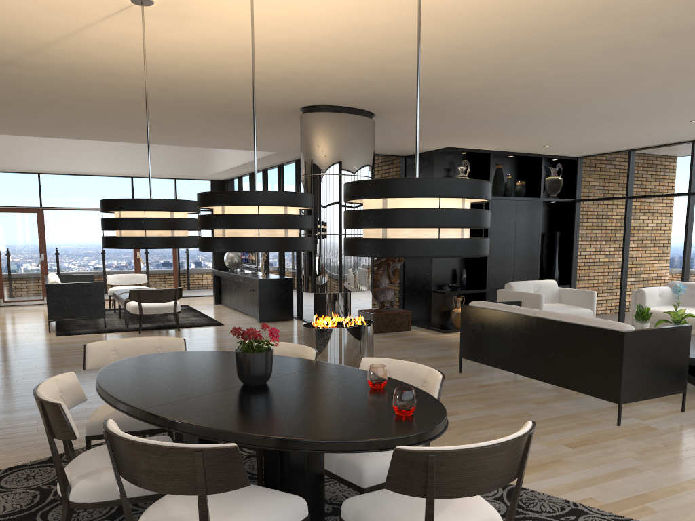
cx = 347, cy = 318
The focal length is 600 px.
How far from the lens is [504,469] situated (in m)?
2.07

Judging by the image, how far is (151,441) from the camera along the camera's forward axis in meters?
2.02

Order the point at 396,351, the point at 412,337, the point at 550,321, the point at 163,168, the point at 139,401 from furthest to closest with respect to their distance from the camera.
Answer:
1. the point at 163,168
2. the point at 412,337
3. the point at 396,351
4. the point at 550,321
5. the point at 139,401

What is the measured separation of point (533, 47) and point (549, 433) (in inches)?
108

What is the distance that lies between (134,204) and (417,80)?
66.2 inches

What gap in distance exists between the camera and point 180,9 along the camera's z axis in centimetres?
334

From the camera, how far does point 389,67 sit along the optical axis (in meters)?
4.51

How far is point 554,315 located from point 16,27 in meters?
4.53

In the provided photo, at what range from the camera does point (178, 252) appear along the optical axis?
13.9 m

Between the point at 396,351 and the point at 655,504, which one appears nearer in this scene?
the point at 655,504

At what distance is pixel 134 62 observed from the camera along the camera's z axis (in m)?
4.39

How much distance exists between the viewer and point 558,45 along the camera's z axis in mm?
3993

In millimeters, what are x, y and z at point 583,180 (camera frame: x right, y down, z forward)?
(3857, -2243, 9798)

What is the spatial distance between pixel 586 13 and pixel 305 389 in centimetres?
265

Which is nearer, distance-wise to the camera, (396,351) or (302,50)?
(302,50)

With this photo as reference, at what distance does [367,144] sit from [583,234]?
5.24 meters

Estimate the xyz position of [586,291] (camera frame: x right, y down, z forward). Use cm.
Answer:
(317, -35, 796)

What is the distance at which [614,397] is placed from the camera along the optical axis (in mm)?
4714

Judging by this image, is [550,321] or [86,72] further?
[550,321]

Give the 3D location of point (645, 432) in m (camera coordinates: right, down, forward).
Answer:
(2.26, 0.87, 4.55)

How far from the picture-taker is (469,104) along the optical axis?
19.0 ft

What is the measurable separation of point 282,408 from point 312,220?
2.85ft

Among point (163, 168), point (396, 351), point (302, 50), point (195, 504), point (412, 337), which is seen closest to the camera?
point (195, 504)
